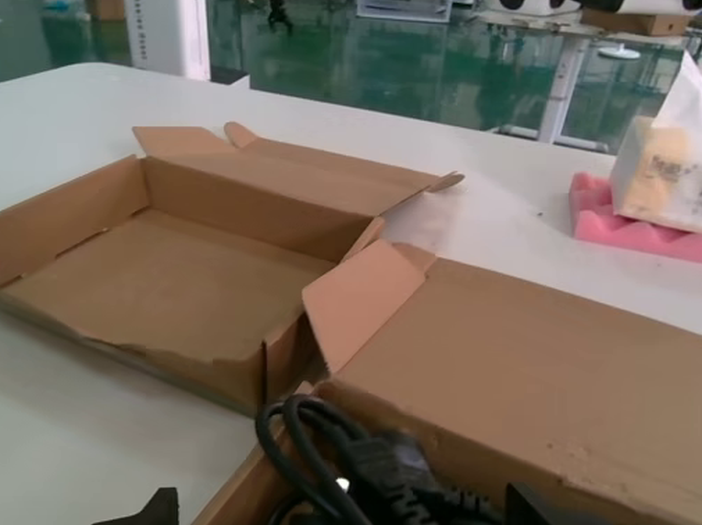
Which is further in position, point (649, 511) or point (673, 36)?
point (673, 36)

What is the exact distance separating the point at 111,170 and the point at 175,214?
0.068 m

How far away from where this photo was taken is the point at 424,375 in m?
0.297

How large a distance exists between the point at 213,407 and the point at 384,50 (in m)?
4.564

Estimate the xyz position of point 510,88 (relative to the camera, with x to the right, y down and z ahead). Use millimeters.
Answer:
(1104, -1205, 3862)

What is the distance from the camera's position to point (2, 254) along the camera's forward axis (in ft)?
1.262

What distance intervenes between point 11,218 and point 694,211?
54.3cm

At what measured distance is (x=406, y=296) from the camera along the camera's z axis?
0.383 m

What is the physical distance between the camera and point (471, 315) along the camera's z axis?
371 mm

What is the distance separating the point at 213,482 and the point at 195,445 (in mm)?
28

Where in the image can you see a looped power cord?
(387, 470)

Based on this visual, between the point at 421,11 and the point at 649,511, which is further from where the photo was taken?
the point at 421,11

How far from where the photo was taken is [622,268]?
476mm

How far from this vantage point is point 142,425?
30.5 cm

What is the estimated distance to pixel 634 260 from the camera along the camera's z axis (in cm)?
48.9

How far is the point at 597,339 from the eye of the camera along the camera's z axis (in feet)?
1.193

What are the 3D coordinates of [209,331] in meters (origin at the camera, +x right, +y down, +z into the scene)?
(-0.097, 0.047, 0.368)

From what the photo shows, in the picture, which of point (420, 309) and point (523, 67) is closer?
point (420, 309)
